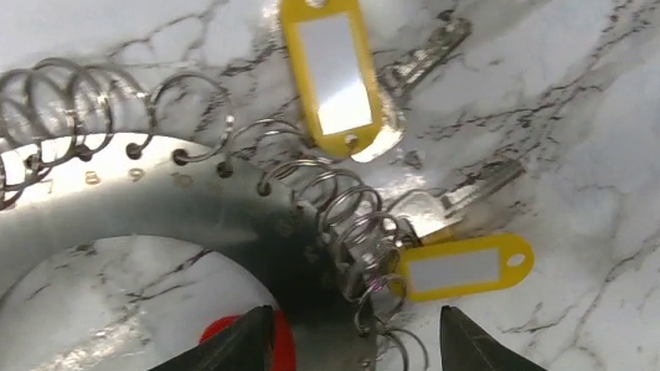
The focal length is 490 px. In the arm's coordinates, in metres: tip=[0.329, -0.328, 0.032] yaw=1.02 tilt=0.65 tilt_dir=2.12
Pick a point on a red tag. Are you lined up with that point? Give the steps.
Red tag: pixel (285, 344)
Where the gripper would land if lowered straight down: (346, 306)
Gap right in the picture ~ -0.020 m
Gap up in the picture ~ -0.012 m
Picture right, in the arm's axes = (cos(yaw), sin(yaw)) = (cos(1.02), sin(1.02)) = (0.523, 0.852)
Picture up, in the arm's axes = (-sin(yaw), cos(yaw)) = (-0.852, 0.523)
Move = gap right * picture right + gap up * picture up = -0.020 * (0.523, 0.852) + (-0.012) * (-0.852, 0.523) = (0.000, -0.023) m
New position = tip + move = (0.329, -0.328) + (0.000, -0.023) = (0.329, -0.351) m
Length of the move = sqrt(0.000**2 + (-0.023)**2) = 0.023 m
Lined up (within 0.02 m)? 0.023 >= 0.02, so no
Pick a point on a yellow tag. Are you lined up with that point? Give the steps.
Yellow tag: pixel (320, 11)
Where the gripper would land if lowered straight down: (346, 306)
Gap right in the picture ~ -0.005 m
Gap up in the picture ~ 0.086 m
Picture right, in the arm's axes = (cos(yaw), sin(yaw)) = (cos(1.02), sin(1.02)) = (0.523, 0.852)
Picture up, in the arm's axes = (-sin(yaw), cos(yaw)) = (-0.852, 0.523)
Move = gap right * picture right + gap up * picture up = -0.005 * (0.523, 0.852) + 0.086 * (-0.852, 0.523) = (-0.076, 0.041) m
New position = tip + move = (0.329, -0.328) + (-0.076, 0.041) = (0.253, -0.287) m
Length of the move = sqrt((-0.076)**2 + 0.041**2) = 0.086 m
Lined up (within 0.02 m)? 0.086 >= 0.02, so no
